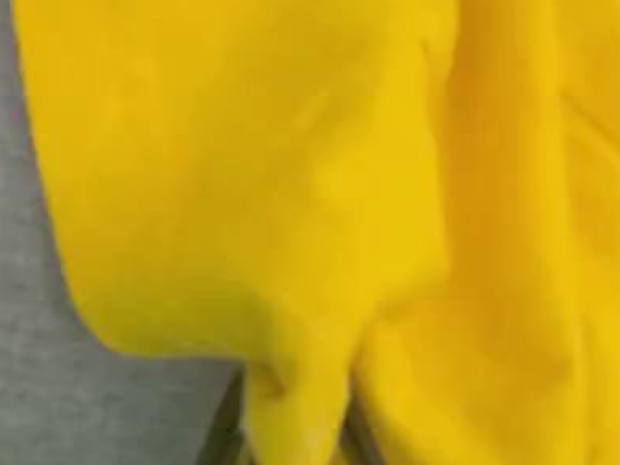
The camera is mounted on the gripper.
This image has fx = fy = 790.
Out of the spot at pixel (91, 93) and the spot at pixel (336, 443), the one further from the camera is the spot at pixel (91, 93).
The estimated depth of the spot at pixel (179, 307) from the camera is 10.1 cm.
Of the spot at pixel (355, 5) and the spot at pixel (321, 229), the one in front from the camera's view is the spot at pixel (321, 229).
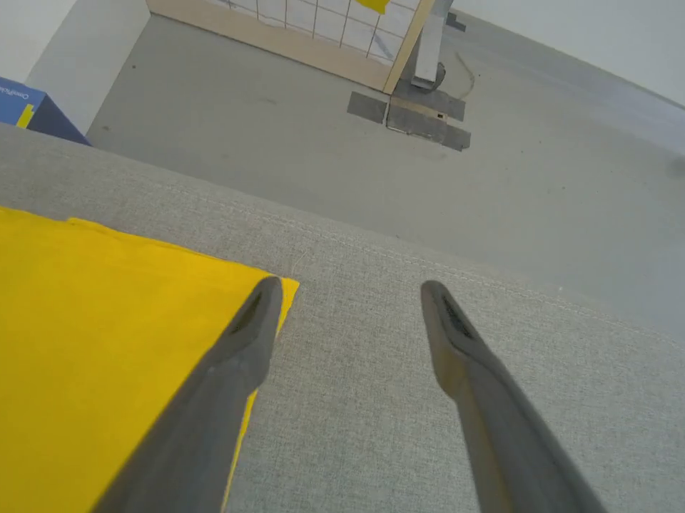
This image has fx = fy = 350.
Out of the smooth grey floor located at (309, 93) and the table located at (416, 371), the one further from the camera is the smooth grey floor.
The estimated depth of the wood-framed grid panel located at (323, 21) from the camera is 55.7 cm.
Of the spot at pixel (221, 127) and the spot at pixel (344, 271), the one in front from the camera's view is the spot at pixel (344, 271).
